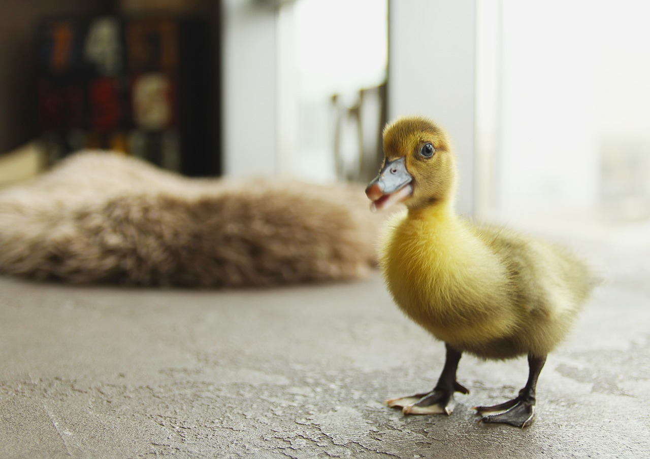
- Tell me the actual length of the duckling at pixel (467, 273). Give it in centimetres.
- roughly 15.5 cm
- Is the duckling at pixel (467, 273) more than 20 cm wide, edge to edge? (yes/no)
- no
